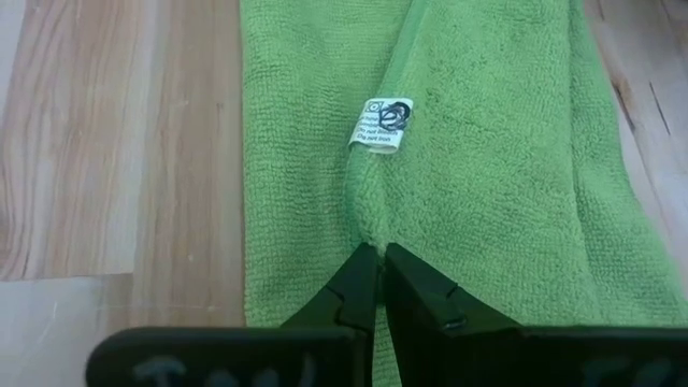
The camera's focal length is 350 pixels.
3D distance between the towel at 498,194 and the small white label at 385,114	5 centimeters.
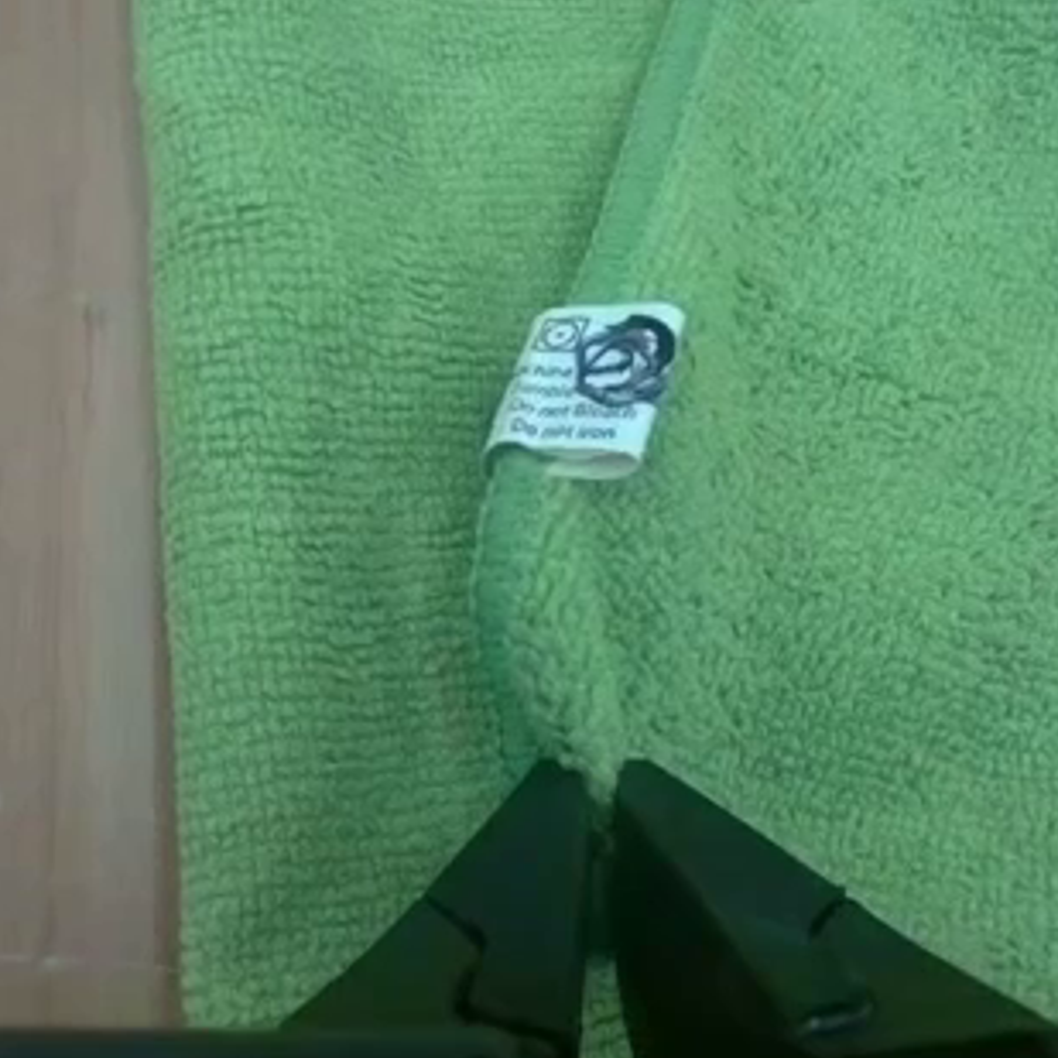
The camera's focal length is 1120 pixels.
3D distance between the small white label at 594,374 and the towel at 967,600	5 centimeters.
